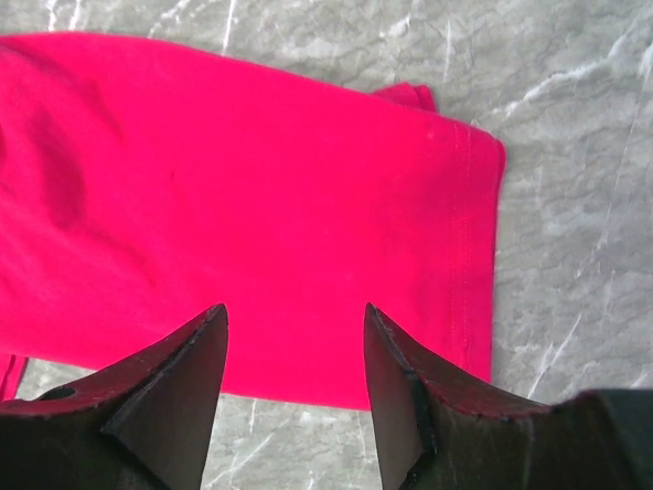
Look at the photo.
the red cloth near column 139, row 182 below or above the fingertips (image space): Above.
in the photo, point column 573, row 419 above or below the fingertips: Below.
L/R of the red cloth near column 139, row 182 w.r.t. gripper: Left.
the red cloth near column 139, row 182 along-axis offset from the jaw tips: 5in.
